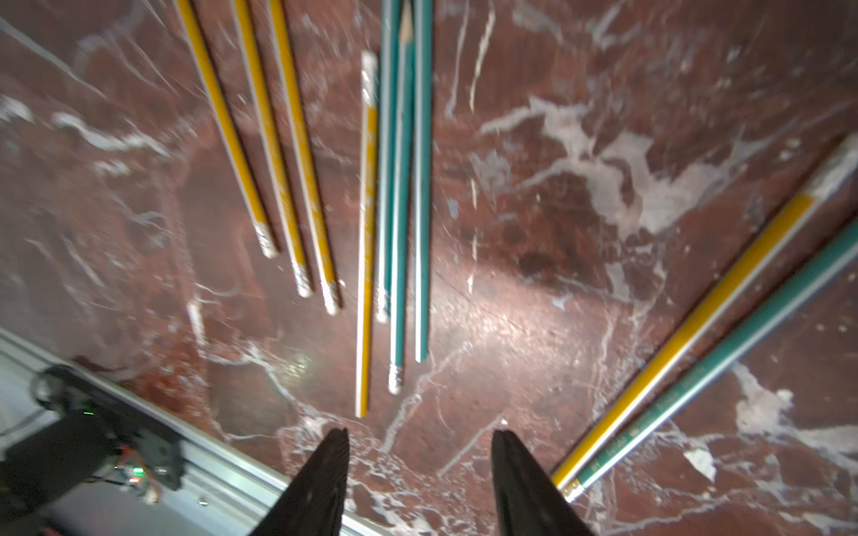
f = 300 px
I want to know the distance between the gripper fingertips and the stray teal pencil near (x=591, y=473). Reply in plain English. -> Straight-line range from the fingertips to the stray teal pencil near (x=591, y=473): 11.3 cm.
How far must you still advance to be level with the yellow pencil near (x=216, y=88)? Reply in plain English. -> The gripper's remaining advance to be level with the yellow pencil near (x=216, y=88) is 12.4 cm.
left or right for the yellow pencil near (x=216, y=88)
Reply in plain English. -> In this image, the yellow pencil near (x=216, y=88) sits on the gripper's left.
Should the gripper go up or down in the onboard camera view so it's aimed squarely at the yellow pencil near (x=216, y=88)? Reply in plain English. -> For the fingers to point right at the yellow pencil near (x=216, y=88), the wrist-cam view says move up.
